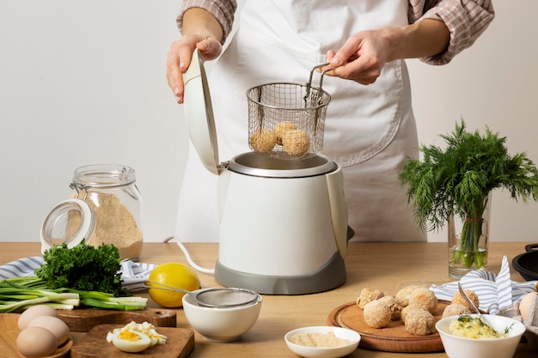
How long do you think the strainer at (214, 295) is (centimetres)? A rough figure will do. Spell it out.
Seventeen centimetres
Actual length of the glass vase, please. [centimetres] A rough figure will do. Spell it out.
Fifteen centimetres
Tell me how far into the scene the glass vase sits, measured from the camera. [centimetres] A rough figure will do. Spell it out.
Two hundred five centimetres
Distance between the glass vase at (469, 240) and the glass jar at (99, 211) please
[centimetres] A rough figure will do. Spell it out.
Sixty-three centimetres
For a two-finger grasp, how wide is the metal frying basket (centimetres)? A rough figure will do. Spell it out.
Fifteen centimetres
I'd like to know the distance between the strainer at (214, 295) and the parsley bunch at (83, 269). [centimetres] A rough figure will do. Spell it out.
Twenty-two centimetres
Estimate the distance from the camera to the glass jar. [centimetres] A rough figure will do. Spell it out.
Two hundred fifteen centimetres
